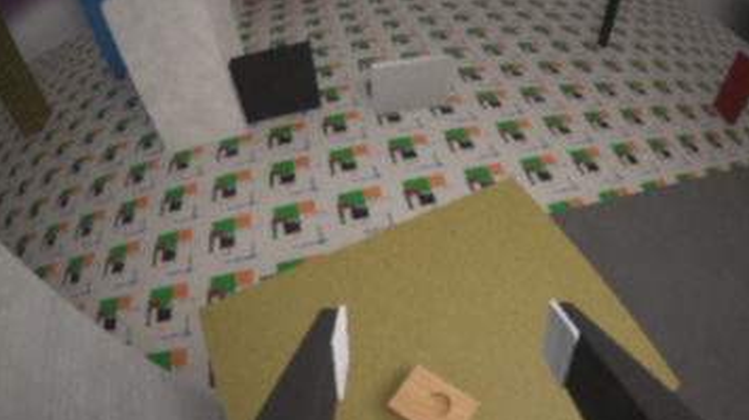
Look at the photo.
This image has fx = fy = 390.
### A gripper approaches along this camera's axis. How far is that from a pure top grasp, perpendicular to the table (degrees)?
40°

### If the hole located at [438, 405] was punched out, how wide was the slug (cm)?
3 centimetres

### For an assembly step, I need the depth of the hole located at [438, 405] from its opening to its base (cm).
1 centimetre

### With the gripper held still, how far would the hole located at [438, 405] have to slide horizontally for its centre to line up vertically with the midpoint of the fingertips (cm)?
4 centimetres

